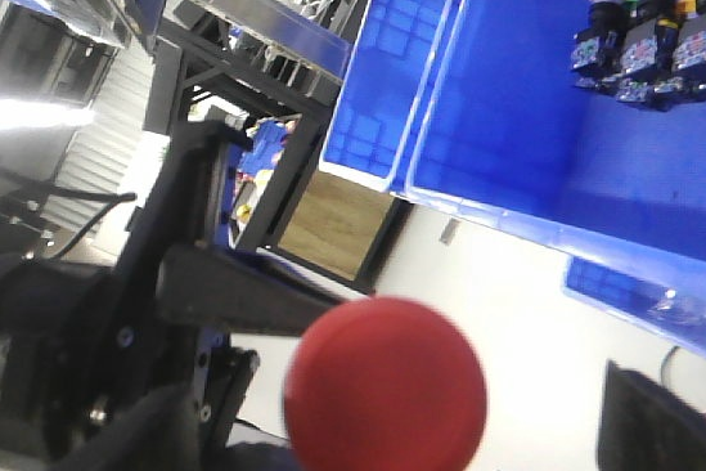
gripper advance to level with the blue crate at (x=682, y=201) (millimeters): 379
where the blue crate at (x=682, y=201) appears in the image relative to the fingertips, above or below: above
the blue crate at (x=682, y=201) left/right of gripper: right
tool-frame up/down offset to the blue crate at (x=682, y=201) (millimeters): 67 down
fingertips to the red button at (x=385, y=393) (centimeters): 1.0
